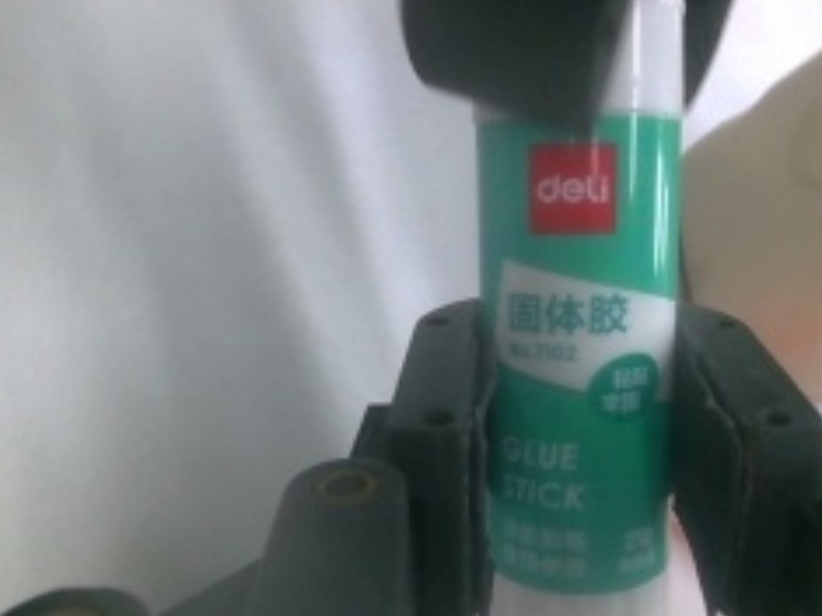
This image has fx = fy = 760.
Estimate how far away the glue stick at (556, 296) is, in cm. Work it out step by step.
Physical size ≈ 2.2 cm
Endpoints: (485, 295), (674, 298)
Size in pixels = √((674 − 485)² + (298 − 295)²) = 189 px
Distance = focal length × physical size ÷ size in pixels = 760 × 2.2 ÷ 189 = 8.8 cm
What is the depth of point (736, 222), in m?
0.212
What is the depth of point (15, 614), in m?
0.057
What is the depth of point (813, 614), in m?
0.070
